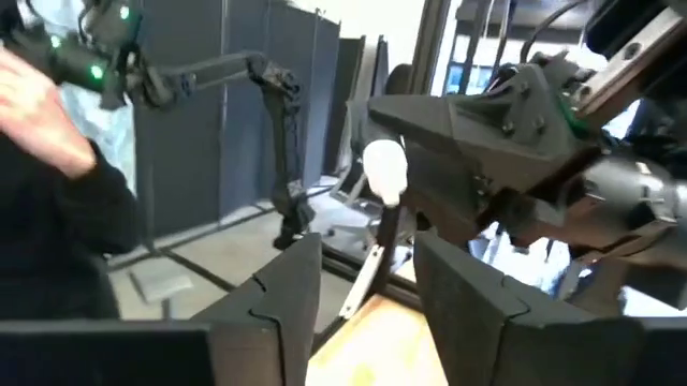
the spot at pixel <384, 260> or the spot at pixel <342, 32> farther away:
spot at pixel <342, 32>
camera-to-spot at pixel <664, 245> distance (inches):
6.9
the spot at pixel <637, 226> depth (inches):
6.6
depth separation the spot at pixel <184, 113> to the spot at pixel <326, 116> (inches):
53.1
